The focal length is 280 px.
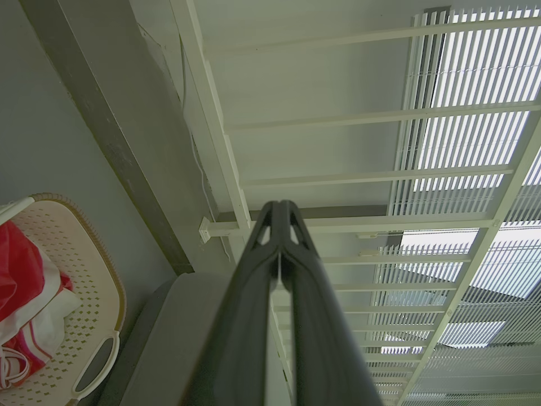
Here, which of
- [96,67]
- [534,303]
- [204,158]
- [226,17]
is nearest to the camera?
[96,67]

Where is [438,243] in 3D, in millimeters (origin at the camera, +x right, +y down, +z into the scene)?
(674, 162, 1110)

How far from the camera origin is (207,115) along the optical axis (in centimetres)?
73.2

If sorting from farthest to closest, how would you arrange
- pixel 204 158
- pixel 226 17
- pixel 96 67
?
pixel 204 158 → pixel 226 17 → pixel 96 67

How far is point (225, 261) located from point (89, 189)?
30.14 inches

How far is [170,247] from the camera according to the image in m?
0.896

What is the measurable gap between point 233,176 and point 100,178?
357 millimetres

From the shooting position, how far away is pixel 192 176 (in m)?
1.000

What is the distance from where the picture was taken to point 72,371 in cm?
43.3

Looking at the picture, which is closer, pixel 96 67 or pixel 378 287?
pixel 96 67

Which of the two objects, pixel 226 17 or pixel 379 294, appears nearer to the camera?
pixel 226 17

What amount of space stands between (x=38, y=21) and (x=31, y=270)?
1.492 feet

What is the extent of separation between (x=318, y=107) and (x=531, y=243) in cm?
112.5

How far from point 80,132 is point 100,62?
16.0cm

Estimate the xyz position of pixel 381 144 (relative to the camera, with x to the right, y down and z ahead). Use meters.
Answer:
(0.371, -0.197, 0.919)

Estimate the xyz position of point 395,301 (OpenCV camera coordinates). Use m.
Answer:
(0.603, 0.477, 1.344)

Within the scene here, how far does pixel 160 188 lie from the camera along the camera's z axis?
2.589 ft

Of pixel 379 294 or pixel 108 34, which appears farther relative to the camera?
pixel 379 294

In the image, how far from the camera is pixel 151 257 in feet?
2.778

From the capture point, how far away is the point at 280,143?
96.9 centimetres

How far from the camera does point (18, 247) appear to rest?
0.394 metres

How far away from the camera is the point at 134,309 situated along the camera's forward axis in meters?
0.747

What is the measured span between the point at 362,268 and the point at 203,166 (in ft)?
2.711
